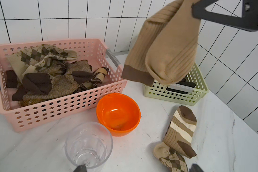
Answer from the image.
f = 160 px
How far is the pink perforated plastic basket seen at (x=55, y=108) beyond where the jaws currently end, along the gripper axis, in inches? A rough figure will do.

roughly 9 in

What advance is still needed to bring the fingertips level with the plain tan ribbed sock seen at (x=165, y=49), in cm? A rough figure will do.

roughly 18 cm

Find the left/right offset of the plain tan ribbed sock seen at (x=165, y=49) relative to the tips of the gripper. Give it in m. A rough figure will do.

0.05 m to the right

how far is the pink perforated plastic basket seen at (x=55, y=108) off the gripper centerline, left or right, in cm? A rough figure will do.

17 cm to the left

